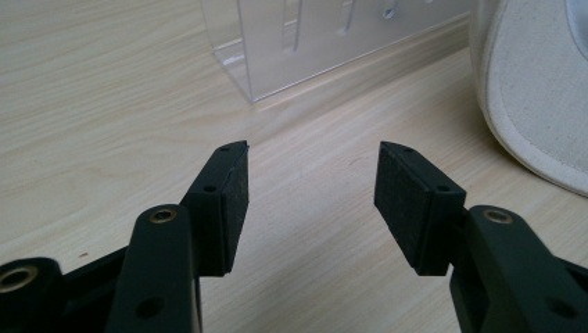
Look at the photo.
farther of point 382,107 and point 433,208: point 382,107
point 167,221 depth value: 0.068 m
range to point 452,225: 0.077 m
